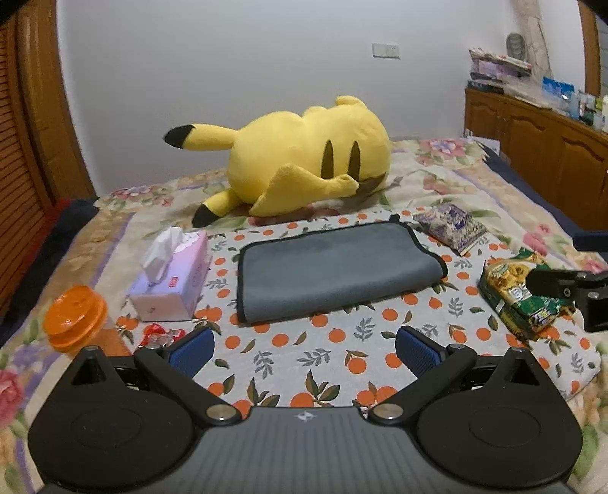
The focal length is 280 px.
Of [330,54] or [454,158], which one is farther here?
[330,54]

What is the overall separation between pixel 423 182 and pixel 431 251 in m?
0.385

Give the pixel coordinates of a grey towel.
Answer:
[334, 266]

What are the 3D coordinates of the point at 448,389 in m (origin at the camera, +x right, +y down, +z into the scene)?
(0.042, 0.038, 0.071)

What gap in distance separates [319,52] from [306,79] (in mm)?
186

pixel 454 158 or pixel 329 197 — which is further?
pixel 454 158

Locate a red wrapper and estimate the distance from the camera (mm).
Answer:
[158,331], 347 mm

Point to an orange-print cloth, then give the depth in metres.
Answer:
[304,360], 0.313 metres

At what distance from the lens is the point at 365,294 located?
0.372m

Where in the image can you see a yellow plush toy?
(304, 160)

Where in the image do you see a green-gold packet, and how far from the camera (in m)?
(512, 292), 0.304 m

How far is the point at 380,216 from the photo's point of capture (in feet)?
1.834

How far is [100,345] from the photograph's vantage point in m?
0.219

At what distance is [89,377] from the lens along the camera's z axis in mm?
71

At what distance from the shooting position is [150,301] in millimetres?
347

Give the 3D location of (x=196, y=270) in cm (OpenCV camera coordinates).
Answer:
(-16.6, 1.0, 40.2)

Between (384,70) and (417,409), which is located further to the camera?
(384,70)

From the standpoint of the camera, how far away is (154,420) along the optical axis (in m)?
0.051

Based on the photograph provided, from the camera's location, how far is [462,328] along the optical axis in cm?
32.1

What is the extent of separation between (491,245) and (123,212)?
92.3 cm

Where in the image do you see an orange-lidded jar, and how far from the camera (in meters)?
(76, 319), 0.197 meters

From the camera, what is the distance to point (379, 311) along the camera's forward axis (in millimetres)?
363

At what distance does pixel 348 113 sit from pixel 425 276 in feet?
1.373
